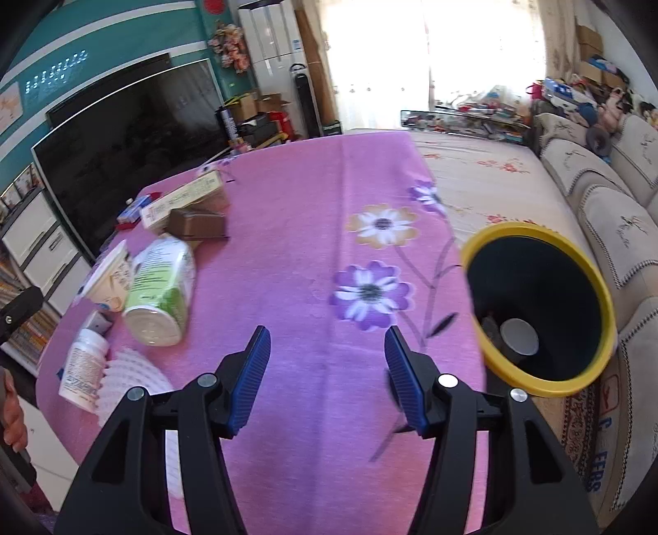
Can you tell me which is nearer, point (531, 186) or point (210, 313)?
point (210, 313)

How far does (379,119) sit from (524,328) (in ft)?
8.615

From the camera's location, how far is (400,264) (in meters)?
0.207

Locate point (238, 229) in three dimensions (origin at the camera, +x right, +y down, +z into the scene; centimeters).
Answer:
(-10.7, -4.9, 29.2)

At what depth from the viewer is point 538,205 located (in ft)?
3.205

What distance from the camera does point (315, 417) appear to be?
0.444 ft

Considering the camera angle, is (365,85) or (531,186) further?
(365,85)

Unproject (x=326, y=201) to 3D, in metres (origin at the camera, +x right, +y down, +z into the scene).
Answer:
(0.000, -0.080, 0.292)

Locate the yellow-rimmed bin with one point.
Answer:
(535, 385)

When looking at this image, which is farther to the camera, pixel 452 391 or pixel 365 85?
pixel 365 85

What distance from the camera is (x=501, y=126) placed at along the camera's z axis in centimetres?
158.3

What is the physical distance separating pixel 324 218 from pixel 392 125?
2614mm

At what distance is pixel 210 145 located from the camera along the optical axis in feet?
5.560

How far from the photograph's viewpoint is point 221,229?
26.5 cm

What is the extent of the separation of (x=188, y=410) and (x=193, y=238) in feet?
0.713

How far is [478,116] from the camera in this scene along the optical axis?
1659 millimetres

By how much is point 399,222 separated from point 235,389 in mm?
218

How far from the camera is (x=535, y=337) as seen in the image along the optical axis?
304 millimetres
